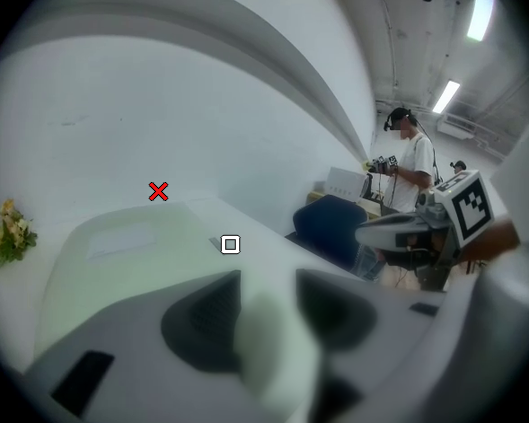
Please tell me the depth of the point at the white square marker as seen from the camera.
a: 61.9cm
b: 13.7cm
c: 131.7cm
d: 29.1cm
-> d: 29.1cm
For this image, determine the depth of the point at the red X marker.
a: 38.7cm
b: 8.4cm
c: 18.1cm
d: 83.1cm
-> a: 38.7cm
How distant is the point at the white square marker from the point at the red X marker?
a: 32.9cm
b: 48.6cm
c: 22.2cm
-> a: 32.9cm
